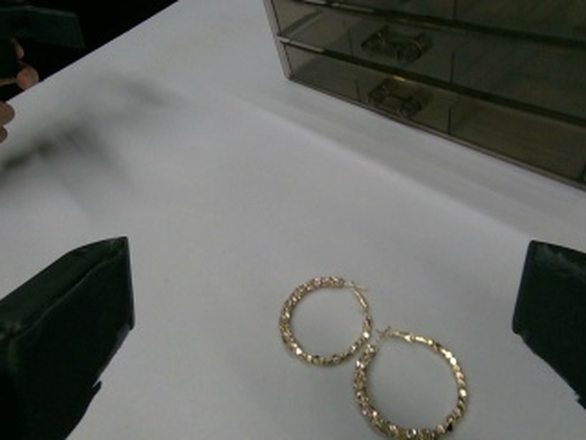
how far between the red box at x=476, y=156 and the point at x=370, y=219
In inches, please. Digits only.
Can't see any red box
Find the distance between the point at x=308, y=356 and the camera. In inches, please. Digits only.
7.1
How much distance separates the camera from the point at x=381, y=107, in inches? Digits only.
10.6
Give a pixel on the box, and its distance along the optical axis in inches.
x=480, y=74, 7.8 inches
